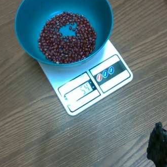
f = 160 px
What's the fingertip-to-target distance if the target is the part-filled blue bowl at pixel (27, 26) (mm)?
263
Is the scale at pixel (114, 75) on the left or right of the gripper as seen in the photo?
right
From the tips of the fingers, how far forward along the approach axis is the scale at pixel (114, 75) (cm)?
23
